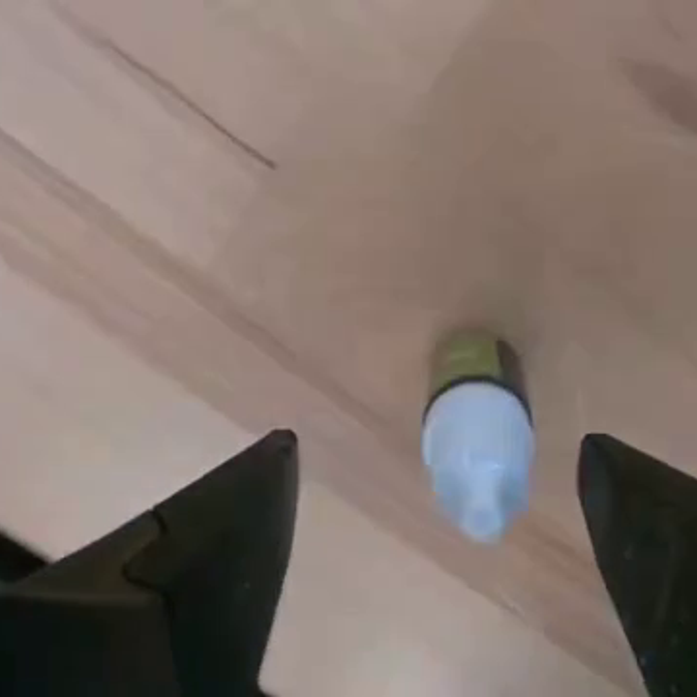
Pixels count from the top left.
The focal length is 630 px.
> Need to align with the small olive-banded bottle at column 471, row 430: what's my horizontal and vertical correction? Answer in centimetres.
0.2 right, 1.1 up
